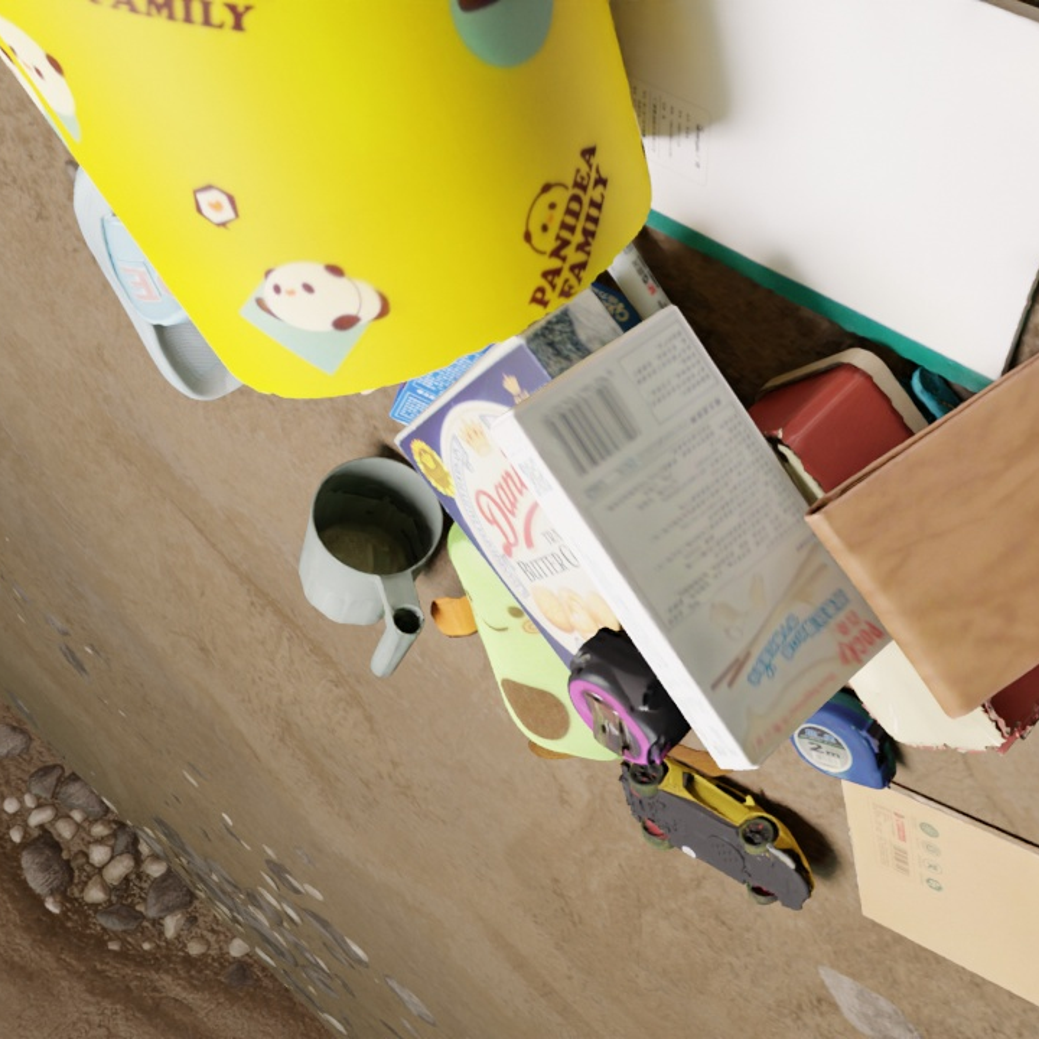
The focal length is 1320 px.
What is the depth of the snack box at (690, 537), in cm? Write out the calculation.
Opposite edges: (579, 362), (816, 710)
Physical span: about 15.7 cm
Span in pixels = sqrt((816 - 579)^2 + (710 - 362)^2) = 421 px
Depth = focal length * physical span / span in pixels = 1320 * 15.7 / 421 = 49.2 cm
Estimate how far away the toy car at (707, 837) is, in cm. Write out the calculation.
Opposite edges: (621, 773), (813, 881)
Physical span: about 14.2 cm
Span in pixels = sqrt((813 - 621)^2 + (881 - 773)^2) = 220 px
Depth = focal length * physical span / span in pixels = 1320 * 14.2 / 220 = 85.2 cm
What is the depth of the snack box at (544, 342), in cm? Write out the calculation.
Opposite edges: (397, 424), (627, 300)
Physical span: about 13.1 cm
Span in pixels = sqrt((627 - 397)^2 + (424 - 300)^2) = 261 px
Depth = focal length * physical span / span in pixels = 1320 * 13.1 / 261 = 66.3 cm
